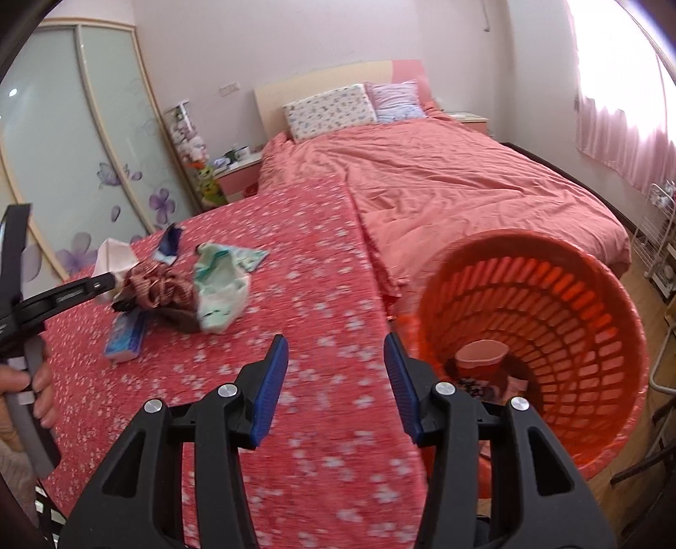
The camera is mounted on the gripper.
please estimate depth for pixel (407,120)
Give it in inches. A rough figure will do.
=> Looks like 68 in.
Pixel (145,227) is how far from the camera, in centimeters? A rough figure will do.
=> The camera is 143 cm from pixel (145,227).
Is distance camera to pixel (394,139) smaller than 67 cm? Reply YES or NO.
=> NO
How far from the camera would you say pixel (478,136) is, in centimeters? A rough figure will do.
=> About 131 cm.
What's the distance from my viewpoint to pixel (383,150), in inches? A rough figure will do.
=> It's 52 in away.
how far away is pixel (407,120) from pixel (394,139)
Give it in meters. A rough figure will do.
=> Around 0.50 m, point to point.
